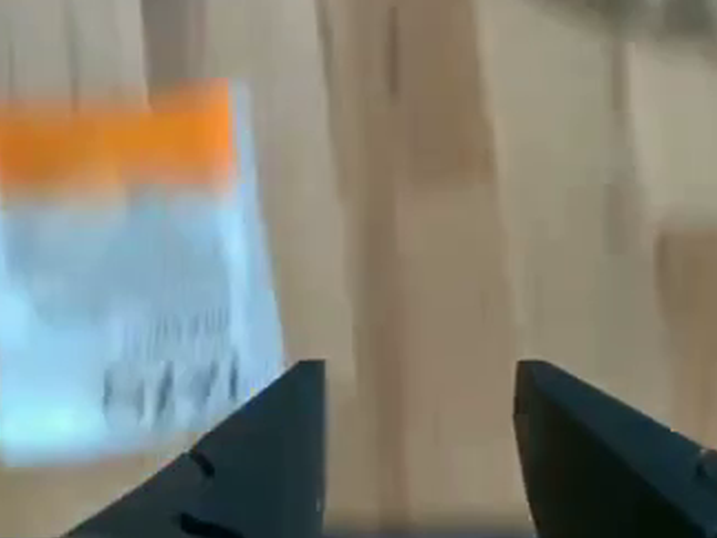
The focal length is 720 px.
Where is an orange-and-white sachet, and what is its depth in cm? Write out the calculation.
Pixel: (122, 264)
Edges: (111, 102), (144, 446)
Span in the image = sqrt((144 - 111)**2 + (446 - 102)**2) = 346 px
Real span ~ 8.1 cm
Depth = focal length * real span / span in the image = 720 * 8.1 / 346 = 16.9 cm
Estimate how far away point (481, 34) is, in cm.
19.2
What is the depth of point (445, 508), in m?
0.18
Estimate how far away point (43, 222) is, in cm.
16.3
